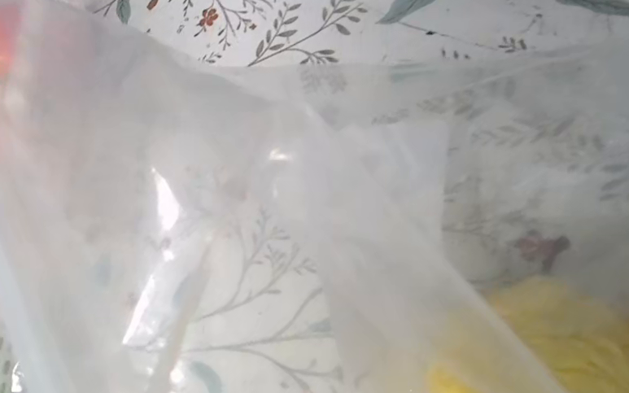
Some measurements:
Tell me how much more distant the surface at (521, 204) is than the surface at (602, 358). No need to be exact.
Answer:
The surface at (521, 204) is farther by 40 mm.
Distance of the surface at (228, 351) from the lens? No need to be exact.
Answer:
The surface at (228, 351) sits about 284 mm away.
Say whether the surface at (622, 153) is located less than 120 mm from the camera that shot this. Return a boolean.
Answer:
False
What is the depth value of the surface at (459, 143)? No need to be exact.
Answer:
Depth: 300 mm.
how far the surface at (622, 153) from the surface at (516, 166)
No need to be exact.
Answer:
Estimated: 37 mm.
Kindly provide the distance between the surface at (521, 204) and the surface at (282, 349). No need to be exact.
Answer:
122 mm or so.
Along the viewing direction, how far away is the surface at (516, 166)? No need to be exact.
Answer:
293 mm from the camera.
